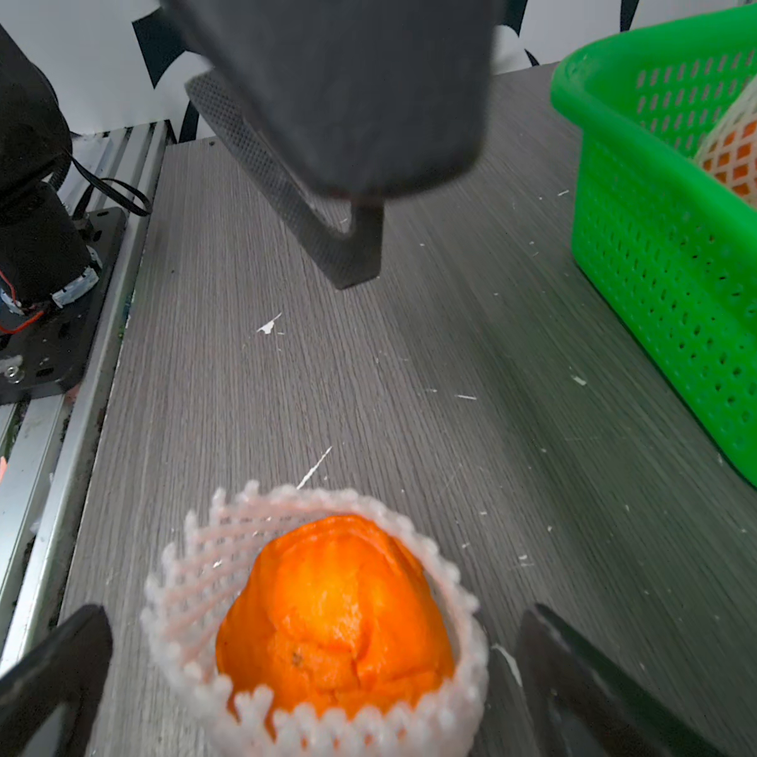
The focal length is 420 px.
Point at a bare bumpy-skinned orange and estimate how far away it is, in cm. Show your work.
Position in the image: (331, 629)
Edges: (216, 655), (430, 593)
Span in the image = sqrt((430 - 216)^2 + (655 - 593)^2) = 223 px
Physical span ≈ 5.9 cm
Distance = focal length * physical span / span in the image = 420 * 5.9 / 223 = 11.1 cm
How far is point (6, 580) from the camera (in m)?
0.194
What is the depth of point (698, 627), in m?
0.147
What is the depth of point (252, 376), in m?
0.250
